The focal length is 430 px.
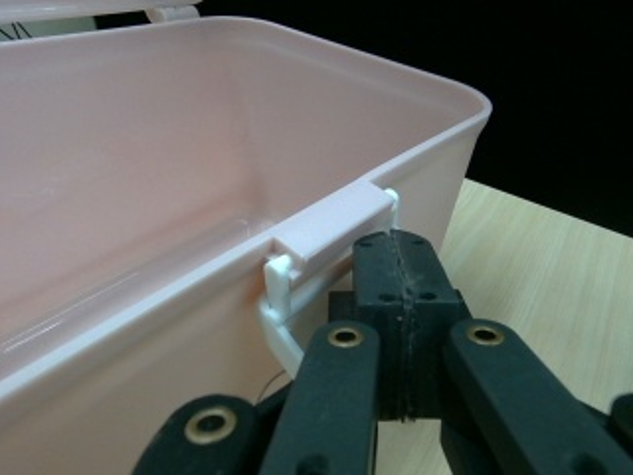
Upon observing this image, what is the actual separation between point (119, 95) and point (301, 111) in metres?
0.09

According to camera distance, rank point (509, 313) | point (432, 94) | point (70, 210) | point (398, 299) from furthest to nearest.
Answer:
point (509, 313)
point (70, 210)
point (432, 94)
point (398, 299)

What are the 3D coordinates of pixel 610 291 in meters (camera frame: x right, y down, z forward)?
(0.188, 0.035, 0.258)

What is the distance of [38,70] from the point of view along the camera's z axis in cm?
18.7

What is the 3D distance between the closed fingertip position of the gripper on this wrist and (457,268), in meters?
0.18

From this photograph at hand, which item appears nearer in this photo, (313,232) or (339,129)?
(313,232)

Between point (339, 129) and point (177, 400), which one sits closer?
point (177, 400)

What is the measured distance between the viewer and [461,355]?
6.0 centimetres

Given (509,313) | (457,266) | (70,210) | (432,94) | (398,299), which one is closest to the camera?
(398,299)

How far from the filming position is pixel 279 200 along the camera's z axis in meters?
0.29

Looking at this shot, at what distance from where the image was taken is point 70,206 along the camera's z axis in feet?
0.72

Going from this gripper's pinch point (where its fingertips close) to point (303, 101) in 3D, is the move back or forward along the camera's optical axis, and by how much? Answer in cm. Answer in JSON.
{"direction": "forward", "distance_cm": 12.5}

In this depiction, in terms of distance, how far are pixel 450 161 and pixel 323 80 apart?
0.10 meters

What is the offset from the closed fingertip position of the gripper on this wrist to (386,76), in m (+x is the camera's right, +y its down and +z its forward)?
(0.013, -0.082, 0.083)

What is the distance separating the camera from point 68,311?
0.23 meters

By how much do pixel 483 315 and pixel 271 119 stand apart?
17.0 cm

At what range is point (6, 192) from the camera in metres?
0.20

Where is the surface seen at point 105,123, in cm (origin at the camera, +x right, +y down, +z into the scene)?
(-10.1, -5.5, 21.6)

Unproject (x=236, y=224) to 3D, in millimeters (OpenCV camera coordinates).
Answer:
(-54, -9, 299)

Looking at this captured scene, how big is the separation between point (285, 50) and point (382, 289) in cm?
18.9

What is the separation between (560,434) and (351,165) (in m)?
0.20

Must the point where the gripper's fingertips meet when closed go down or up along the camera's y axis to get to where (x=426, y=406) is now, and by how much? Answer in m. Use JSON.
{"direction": "down", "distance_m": 0.022}

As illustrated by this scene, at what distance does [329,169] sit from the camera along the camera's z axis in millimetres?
248

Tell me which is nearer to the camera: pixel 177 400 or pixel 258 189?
pixel 177 400

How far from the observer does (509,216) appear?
321mm

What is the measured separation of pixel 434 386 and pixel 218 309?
42 mm

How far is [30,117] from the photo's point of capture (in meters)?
0.19
